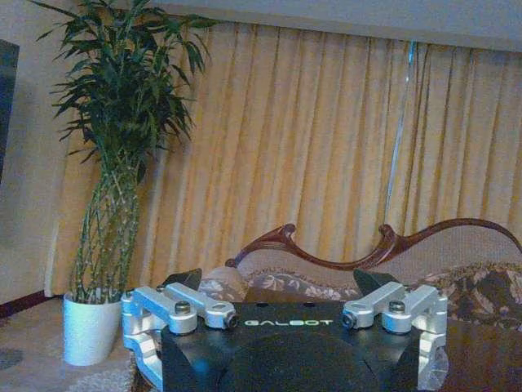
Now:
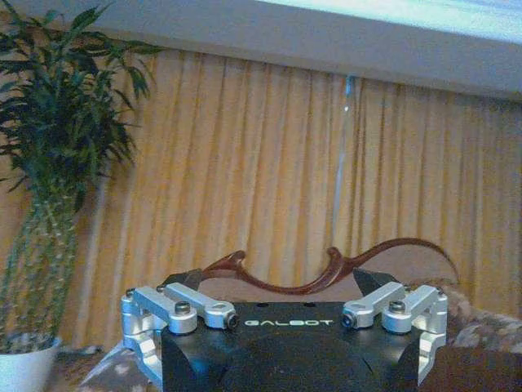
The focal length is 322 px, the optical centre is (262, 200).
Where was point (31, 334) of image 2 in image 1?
[103, 289]
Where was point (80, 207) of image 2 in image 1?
[142, 177]
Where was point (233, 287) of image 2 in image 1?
[283, 260]
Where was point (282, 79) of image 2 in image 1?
[338, 49]
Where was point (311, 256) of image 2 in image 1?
[362, 232]
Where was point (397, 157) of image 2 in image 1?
[463, 130]
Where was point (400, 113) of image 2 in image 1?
[470, 82]
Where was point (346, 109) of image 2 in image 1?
[407, 79]
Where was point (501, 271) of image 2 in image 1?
out of view
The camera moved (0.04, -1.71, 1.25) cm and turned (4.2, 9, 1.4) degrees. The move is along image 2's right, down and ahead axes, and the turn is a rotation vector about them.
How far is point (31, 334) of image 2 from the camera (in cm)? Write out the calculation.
Same point in image 1: (103, 289)
Lens distortion: small
With the camera's turn undone = (103, 289) rotated by (-4.2, -9, -1.4) degrees = (32, 330)
Disparity in y = 330 - 334 = -4 px, too small to triangulate
Depth by eye ≈ 162.5 cm
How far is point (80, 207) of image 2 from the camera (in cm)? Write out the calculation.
Same point in image 1: (142, 177)
Lens distortion: small
With the camera's turn undone = (142, 177) rotated by (-4.2, -9, -1.4) degrees = (80, 204)
Disparity in y = 204 - 207 = -3 px, too small to triangulate
Depth by eye ≈ 187.4 cm
